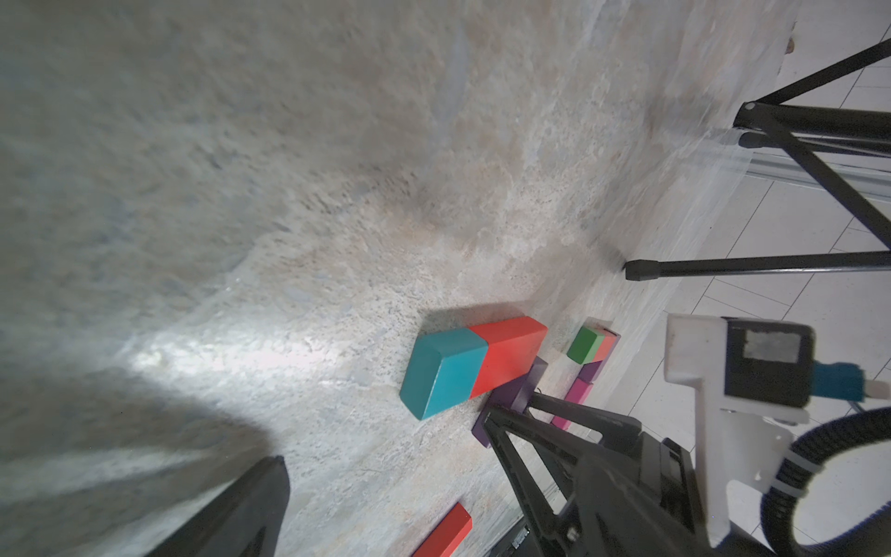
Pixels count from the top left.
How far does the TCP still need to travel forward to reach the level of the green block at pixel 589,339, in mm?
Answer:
163 mm along the approach axis.
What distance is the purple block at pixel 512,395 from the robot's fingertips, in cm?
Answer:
11 cm, roughly.
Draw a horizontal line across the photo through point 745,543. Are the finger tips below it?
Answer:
No.
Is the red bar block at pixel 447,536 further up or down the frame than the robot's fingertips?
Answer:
The red bar block at pixel 447,536 is further down in the frame.
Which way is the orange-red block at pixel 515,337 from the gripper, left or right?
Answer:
I'd say right.
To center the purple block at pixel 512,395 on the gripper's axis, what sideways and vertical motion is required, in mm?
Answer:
It's 48 mm right and 51 mm down in the gripper's frame.
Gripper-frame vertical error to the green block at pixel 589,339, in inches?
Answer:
The TCP, moving up or down in the gripper's own frame to center on the green block at pixel 589,339, needs to go 3 in down.
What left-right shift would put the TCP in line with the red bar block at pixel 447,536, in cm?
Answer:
About 1 cm right, I think.
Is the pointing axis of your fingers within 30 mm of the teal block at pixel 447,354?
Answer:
yes
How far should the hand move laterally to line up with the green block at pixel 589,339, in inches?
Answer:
That's 5 in right.
